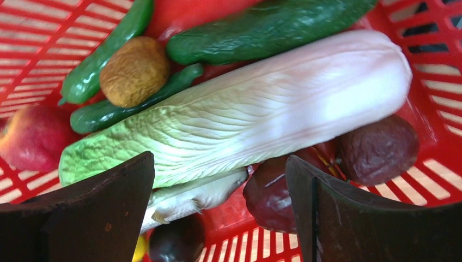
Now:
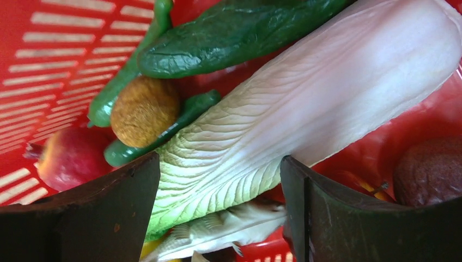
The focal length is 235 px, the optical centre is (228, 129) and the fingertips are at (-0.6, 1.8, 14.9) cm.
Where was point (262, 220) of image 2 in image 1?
[220, 176]
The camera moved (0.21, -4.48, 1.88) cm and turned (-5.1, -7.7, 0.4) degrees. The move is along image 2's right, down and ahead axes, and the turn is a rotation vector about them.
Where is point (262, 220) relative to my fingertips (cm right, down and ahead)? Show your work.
Same point in image 1: (220, 176)
Lens distortion: small
Without the rotation = (220, 176) rotated by (5.1, 7.7, -0.4) degrees = (252, 155)
Shift in y = 155 - 220 = -65 px
Pixels from centre = 155 - 129 = 26 px
Depth = (focal length * move down - pixels from centre * move ahead) / shift = (235 * (-4.48) - 26 * 1.88) / (-65) = (-1052.8 - 48.88) / (-65) = -1101.68 / (-65) = 16.9 cm
Right of the camera = (x - centre x) * depth / focal length = (262 - 228) * 16.9 / 235 = 2.4 cm
Down from the camera = (y - centre y) * depth / focal length = (220 - 129) * 16.9 / 235 = 6.5 cm
Offset = (right, down, depth) - fingertips = (2.4, 6.5, 16.9) - (-0.6, 1.8, 14.9) = (3.0, 4.7, 2.0) cm
Between the fingers? no
